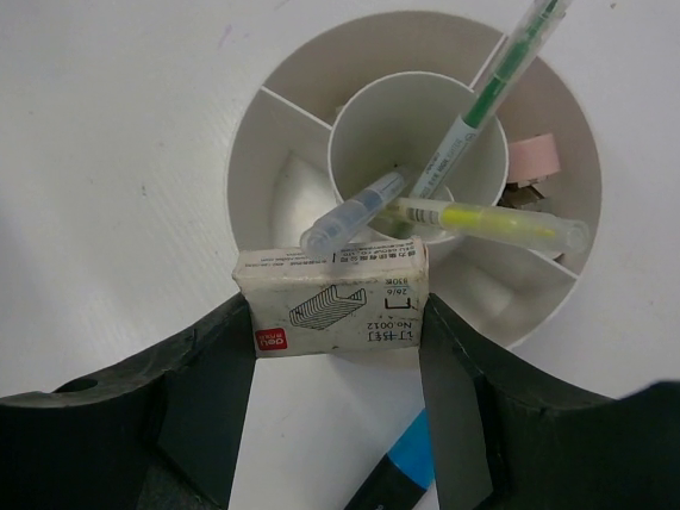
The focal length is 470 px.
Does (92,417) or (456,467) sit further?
(456,467)

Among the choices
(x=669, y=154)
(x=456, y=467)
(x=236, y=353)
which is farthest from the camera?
(x=669, y=154)

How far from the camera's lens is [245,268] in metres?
0.133

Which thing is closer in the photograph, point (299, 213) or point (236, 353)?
point (236, 353)

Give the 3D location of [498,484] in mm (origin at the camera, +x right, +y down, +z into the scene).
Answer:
(22, 32, 64)

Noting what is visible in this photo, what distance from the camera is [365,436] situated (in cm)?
25.6

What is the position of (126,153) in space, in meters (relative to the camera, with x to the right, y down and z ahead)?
(-0.133, -0.064, 0.292)

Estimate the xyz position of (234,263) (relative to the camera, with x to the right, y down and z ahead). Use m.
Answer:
(-0.062, 0.005, 0.277)

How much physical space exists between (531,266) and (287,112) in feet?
0.380

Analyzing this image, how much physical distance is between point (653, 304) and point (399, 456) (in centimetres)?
16.4

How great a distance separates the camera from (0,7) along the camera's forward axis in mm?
315

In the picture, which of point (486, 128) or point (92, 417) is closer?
point (92, 417)

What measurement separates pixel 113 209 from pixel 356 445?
0.199 metres

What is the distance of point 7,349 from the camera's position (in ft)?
0.916

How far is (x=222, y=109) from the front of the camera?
0.292 metres

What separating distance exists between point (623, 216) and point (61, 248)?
334mm

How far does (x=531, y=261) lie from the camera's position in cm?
17.5

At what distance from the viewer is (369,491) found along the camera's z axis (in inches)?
9.50

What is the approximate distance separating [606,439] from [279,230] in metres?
0.237

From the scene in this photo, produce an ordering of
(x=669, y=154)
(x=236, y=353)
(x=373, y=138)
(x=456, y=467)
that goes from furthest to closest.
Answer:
1. (x=669, y=154)
2. (x=373, y=138)
3. (x=236, y=353)
4. (x=456, y=467)

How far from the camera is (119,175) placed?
290 mm

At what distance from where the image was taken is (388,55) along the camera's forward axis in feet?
0.690

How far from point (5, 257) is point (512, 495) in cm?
32.0
